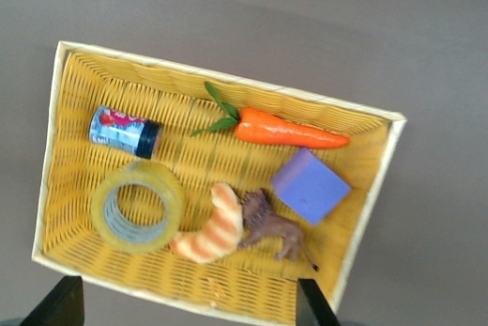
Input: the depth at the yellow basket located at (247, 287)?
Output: 48.6 centimeters.
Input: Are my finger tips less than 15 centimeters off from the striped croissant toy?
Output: No.
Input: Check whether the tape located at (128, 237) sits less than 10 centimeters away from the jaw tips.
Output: No.
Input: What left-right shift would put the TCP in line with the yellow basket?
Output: Right: 5.4 centimeters.
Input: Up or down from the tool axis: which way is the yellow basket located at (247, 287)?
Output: Down.
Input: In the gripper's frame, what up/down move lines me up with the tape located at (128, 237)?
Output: Down: 8.0 centimeters.
